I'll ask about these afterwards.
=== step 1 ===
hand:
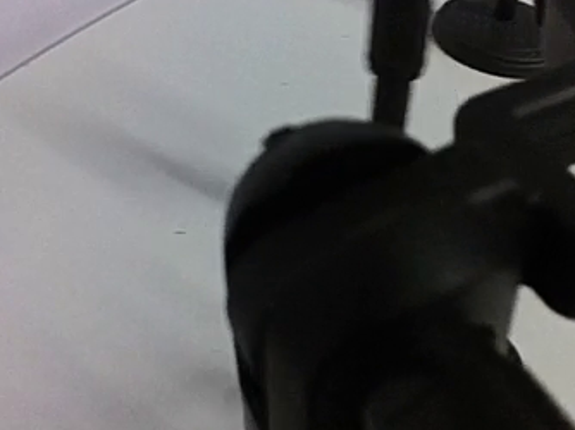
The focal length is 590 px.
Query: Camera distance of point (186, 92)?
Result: 0.397 m
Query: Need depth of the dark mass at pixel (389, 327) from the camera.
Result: 0.061 m
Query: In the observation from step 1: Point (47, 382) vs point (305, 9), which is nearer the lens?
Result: point (47, 382)
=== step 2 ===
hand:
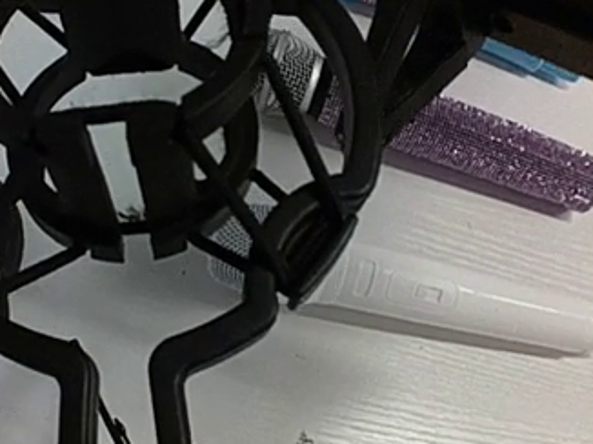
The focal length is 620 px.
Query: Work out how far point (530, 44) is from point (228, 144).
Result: 0.126 m
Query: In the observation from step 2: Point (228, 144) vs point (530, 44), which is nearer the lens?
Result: point (228, 144)
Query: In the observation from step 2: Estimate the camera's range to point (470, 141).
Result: 0.352 m
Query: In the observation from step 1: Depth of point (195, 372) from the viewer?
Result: 0.261 m
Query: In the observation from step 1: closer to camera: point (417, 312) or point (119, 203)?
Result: point (417, 312)
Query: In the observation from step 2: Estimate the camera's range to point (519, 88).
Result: 0.423 m
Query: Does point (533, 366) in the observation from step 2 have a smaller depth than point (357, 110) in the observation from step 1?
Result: yes
